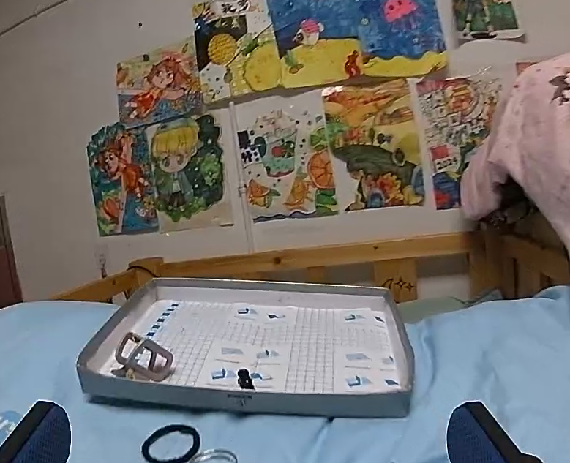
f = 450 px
Prompt: how far away is pixel x=233, y=365 from the camera in this shot
In meters, please.
Response: approx. 0.49 m

Prompt: What's the camera depth reading for pixel x=394, y=55, in meters?
Response: approx. 1.22 m

Prompt: Report the depth value at pixel x=145, y=62. In meters, please.
Response: approx. 1.39 m

Prompt: Farther one, pixel x=124, y=14 or pixel x=323, y=401?
Response: pixel x=124, y=14

Prompt: What's the depth to pixel x=123, y=174, in meters?
Response: approx. 1.45 m

Prompt: So is pixel x=89, y=132 further from the camera than 2 m, would you say?
Response: nope

